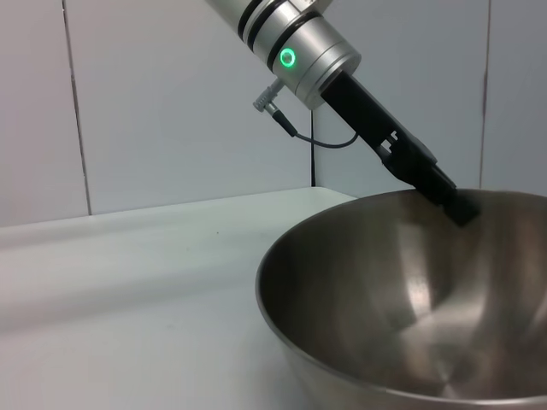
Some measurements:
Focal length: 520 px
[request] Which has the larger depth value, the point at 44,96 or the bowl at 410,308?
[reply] The point at 44,96
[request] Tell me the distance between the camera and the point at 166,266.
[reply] 588 millimetres
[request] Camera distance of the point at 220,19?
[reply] 850 millimetres
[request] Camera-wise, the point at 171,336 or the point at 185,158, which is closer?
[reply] The point at 171,336
